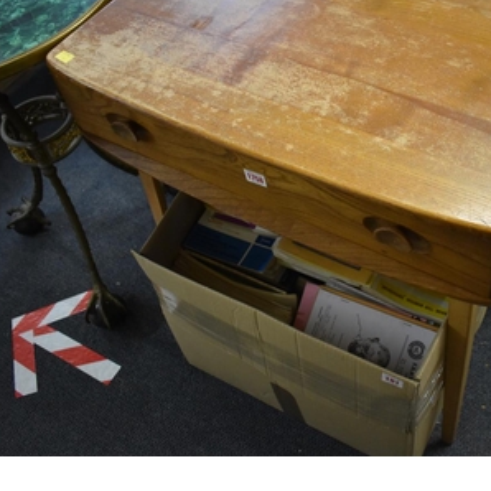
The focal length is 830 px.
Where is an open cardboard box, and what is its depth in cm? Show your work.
Location: (289, 356)
Opposite edges: (137, 261), (427, 442)
Size in the image = √((427 - 137)² + (442 - 261)²) = 342 px
Physical size ≈ 50.5 cm
Depth = focal length · physical size / size in the image = 830 · 50.5 / 342 = 122.6 cm
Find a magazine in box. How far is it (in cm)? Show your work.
Location: (364, 330)
Opposite edges: (300, 303), (425, 355)
Size in the image = √((425 - 300)² + (355 - 303)²) = 135 px
Physical size ≈ 19.4 cm
Depth = focal length · physical size / size in the image = 830 · 19.4 / 135 = 119.3 cm
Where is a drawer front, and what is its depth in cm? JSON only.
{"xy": [303, 203], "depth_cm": 96.4}
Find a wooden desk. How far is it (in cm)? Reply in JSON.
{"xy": [350, 99], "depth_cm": 98.1}
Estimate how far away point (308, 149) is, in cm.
93.9
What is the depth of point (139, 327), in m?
1.55
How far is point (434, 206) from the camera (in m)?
0.88
